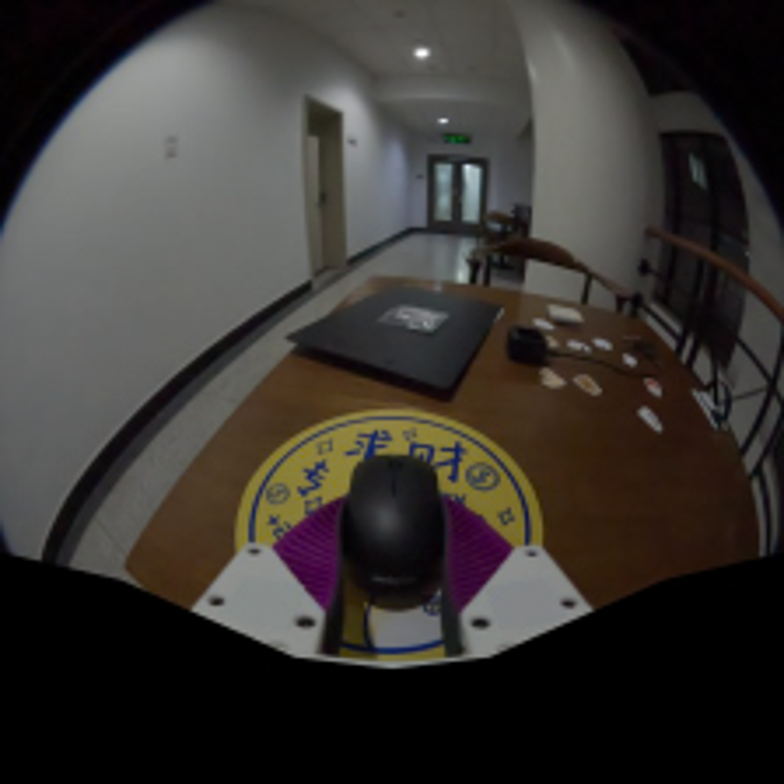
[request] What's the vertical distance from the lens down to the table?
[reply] 19.0 centimeters
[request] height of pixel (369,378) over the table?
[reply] 0.0 centimeters
